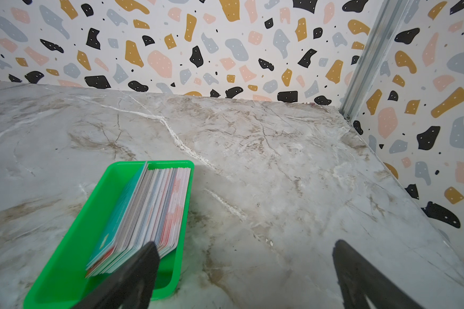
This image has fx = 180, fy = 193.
(1) How far should you strafe to line up with the credit cards near (150, 211)? No need to be exact.
Solution: 3 in to the left or so.
(2) Where is the small green tray near (64, 252) vertically relative to where my hand is pointing, in the wrist camera image? No need to be exact.
Solution: Approximately 2 in down.
(3) How far is the small green tray near (64, 252) displaced sideways from the gripper fingers? No need to be exact.
Solution: Something like 6 in to the left.
